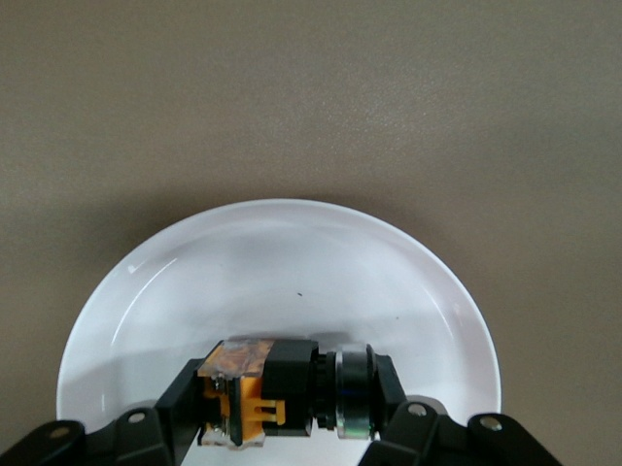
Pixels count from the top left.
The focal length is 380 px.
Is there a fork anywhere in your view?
No, there is no fork in view.
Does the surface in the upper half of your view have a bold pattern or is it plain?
It is plain, a fairly even brownish-grey with no bold pattern.
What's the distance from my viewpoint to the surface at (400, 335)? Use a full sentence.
Looking through the camera, the surface at (400, 335) is about 17.1 cm away.
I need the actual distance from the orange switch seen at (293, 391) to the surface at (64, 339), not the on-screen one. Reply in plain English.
Straight-line distance, the orange switch seen at (293, 391) to the surface at (64, 339): 11.2 cm.
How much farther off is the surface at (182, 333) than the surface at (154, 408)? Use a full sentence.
Relative to the surface at (154, 408), the surface at (182, 333) is further back by 5.1 cm.
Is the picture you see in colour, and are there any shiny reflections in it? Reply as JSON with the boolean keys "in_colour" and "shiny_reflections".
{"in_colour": true, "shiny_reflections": true}
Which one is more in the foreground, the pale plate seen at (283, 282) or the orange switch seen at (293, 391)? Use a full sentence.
Between the pale plate seen at (283, 282) and the orange switch seen at (293, 391), the lens is nearest to the orange switch.
